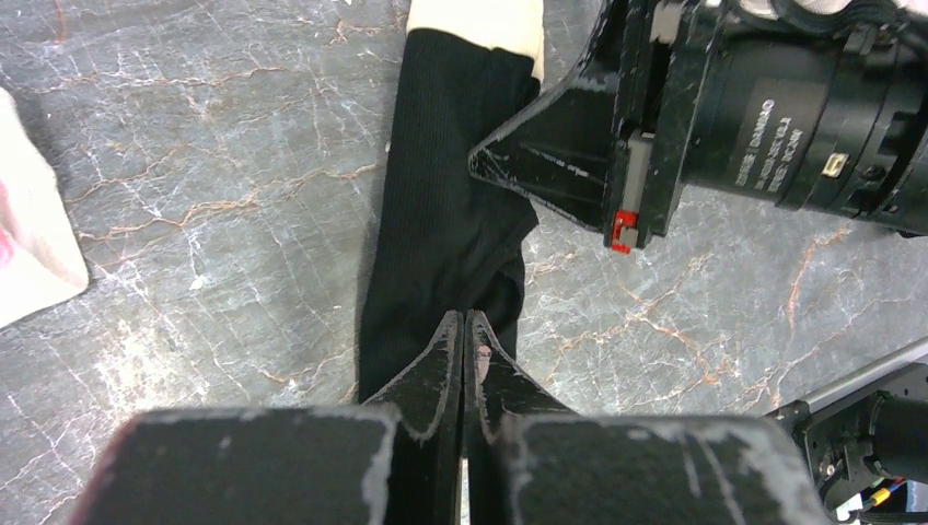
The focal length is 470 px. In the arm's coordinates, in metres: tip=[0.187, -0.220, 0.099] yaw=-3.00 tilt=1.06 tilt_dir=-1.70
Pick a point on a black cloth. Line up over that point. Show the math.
Black cloth: at (455, 223)
Where the gripper would land: (392, 321)
Offset right in the picture ≈ 0.028 m
Offset up in the picture ≈ 0.048 m
Picture right, in the arm's axes = (cos(yaw), sin(yaw)) = (cos(-3.00), sin(-3.00)) = (-0.990, -0.141)
Picture up, in the arm's axes = (-sin(yaw), cos(yaw)) = (0.141, -0.990)
Move = offset right · picture right + offset up · picture up = 0.028 · (-0.990, -0.141) + 0.048 · (0.141, -0.990) = (-0.021, -0.051) m
Goal = tip + move = (0.187, -0.220) + (-0.021, -0.051) = (0.166, -0.271) m
Length of the move = √((-0.021)² + (-0.051)²) = 0.055 m
Already lined up (within 0.02 m)? 0.055 ≥ 0.02, so no
